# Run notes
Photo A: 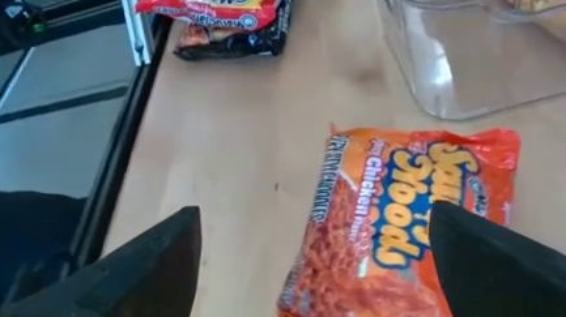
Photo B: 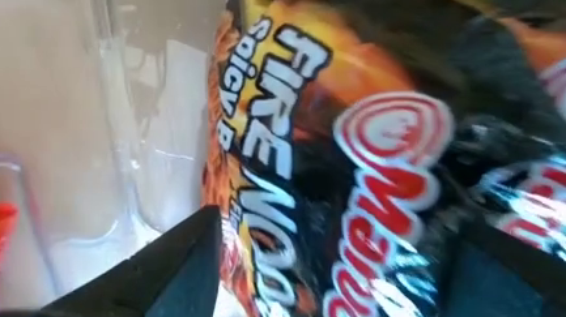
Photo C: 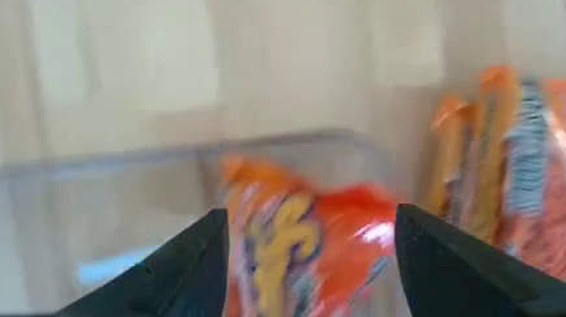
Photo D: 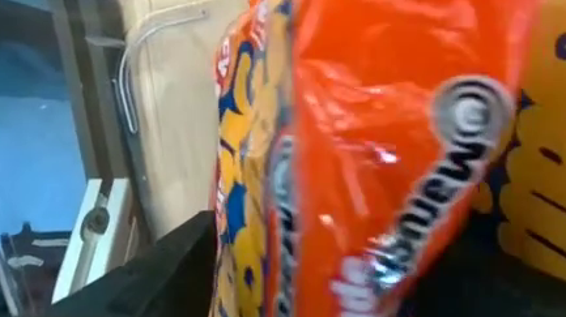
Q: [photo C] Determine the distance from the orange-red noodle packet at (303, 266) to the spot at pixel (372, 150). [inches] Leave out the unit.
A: 3.8
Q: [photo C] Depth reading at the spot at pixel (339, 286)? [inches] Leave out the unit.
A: 7.4
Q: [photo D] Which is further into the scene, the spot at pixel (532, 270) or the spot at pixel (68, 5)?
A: spot at pixel (68, 5)
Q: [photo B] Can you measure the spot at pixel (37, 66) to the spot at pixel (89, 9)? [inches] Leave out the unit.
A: 1.1
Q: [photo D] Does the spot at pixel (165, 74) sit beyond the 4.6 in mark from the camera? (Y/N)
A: Y
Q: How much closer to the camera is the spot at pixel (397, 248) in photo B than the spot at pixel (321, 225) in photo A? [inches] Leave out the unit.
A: 6.0
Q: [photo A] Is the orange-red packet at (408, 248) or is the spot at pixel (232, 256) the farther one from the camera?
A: spot at pixel (232, 256)
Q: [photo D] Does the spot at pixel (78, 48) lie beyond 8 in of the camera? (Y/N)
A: N
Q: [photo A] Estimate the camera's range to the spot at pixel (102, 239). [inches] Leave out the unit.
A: 13.0
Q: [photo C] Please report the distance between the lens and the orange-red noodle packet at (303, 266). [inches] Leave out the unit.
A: 7.4
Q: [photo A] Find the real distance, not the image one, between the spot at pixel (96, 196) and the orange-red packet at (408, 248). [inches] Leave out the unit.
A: 10.3
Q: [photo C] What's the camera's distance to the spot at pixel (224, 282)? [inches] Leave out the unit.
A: 3.7
